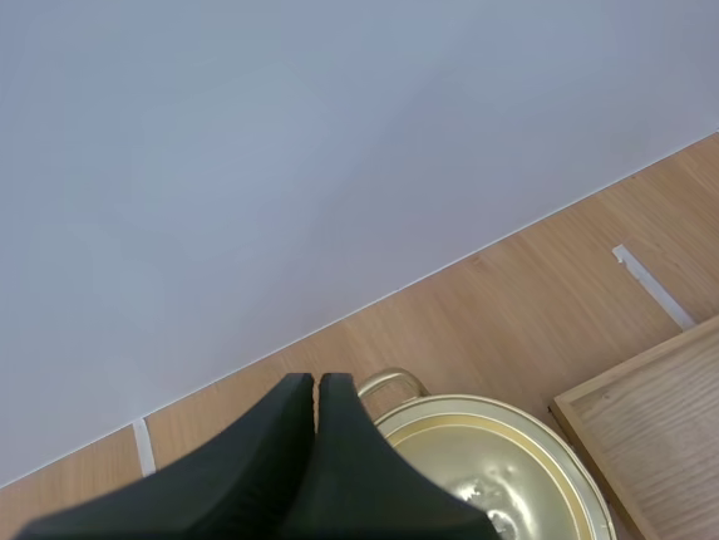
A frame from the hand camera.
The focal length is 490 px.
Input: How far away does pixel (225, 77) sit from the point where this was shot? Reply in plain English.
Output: The distance from the camera to pixel (225, 77) is 8.6 inches.
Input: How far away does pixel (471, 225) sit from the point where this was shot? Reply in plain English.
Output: The distance from the camera to pixel (471, 225) is 16.1 inches.
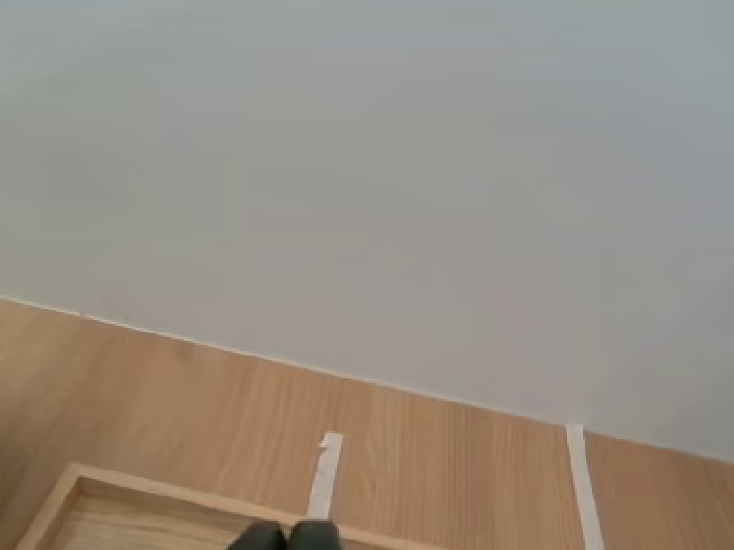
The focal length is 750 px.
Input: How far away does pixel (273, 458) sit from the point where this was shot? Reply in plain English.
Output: The distance from the camera to pixel (273, 458) is 17.1 inches.
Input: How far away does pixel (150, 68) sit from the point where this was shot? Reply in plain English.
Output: The distance from the camera to pixel (150, 68) is 16.5 inches.
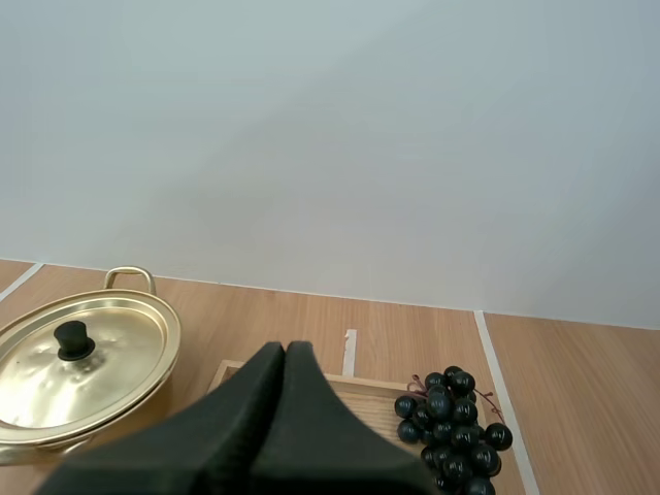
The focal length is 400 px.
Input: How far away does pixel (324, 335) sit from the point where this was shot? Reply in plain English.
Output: The distance from the camera to pixel (324, 335) is 18.8 inches.
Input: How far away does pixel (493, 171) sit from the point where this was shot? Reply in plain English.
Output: The distance from the camera to pixel (493, 171) is 16.6 inches.
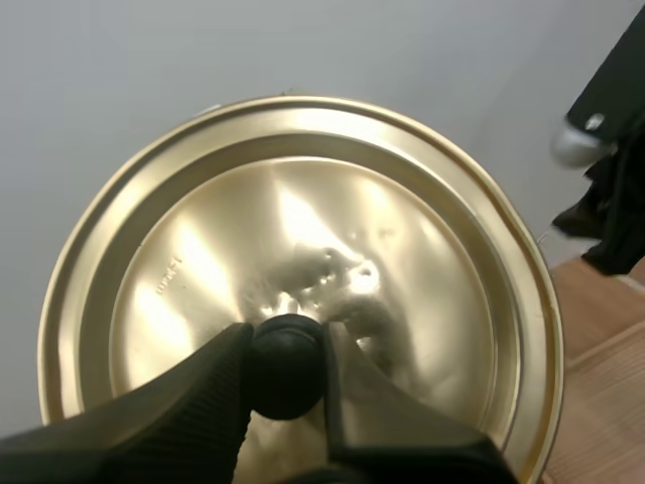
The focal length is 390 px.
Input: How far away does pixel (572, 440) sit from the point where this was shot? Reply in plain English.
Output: The distance from the camera to pixel (572, 440) is 18.0 inches.
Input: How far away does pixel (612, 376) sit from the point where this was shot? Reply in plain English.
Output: The distance from the camera to pixel (612, 376) is 19.3 inches.
